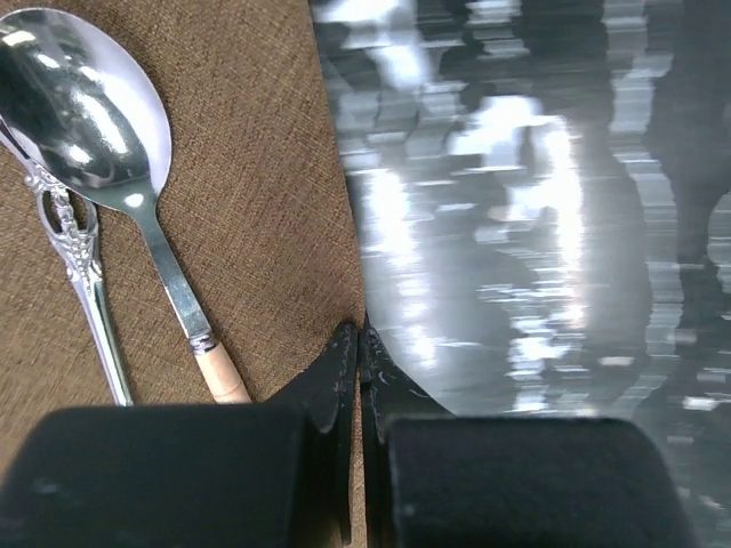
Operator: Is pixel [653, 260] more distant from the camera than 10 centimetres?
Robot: Yes.
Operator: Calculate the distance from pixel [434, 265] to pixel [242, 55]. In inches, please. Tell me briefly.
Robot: The Euclidean distance from pixel [434, 265] to pixel [242, 55] measures 3.3 inches.
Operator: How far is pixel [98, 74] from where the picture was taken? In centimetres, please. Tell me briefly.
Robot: The distance between the lens and pixel [98, 74] is 11.3 centimetres.
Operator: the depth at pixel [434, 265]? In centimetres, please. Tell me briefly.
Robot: Pixel [434, 265] has a depth from the camera of 15.0 centimetres.
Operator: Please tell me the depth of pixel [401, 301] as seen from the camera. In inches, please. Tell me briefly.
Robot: Measured from the camera, pixel [401, 301] is 6.0 inches away.
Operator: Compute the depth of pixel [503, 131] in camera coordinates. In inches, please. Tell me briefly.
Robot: Pixel [503, 131] sits 5.5 inches from the camera.
